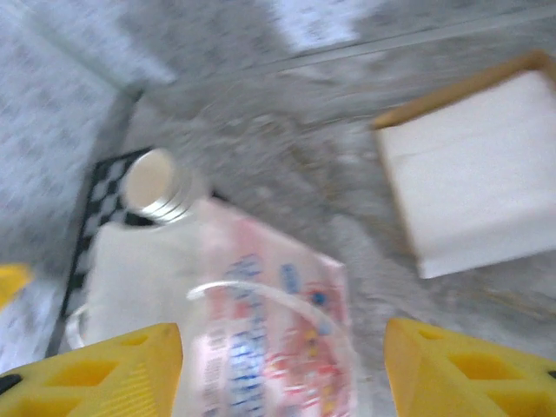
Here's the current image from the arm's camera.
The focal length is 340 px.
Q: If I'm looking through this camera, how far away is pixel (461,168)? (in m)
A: 0.423 m
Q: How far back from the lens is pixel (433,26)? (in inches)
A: 21.3 in
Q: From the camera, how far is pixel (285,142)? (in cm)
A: 60.0 cm
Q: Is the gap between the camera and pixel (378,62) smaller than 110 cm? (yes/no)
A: yes
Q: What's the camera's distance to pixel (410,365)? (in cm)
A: 7.7 cm
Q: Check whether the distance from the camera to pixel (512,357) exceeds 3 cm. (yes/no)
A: yes
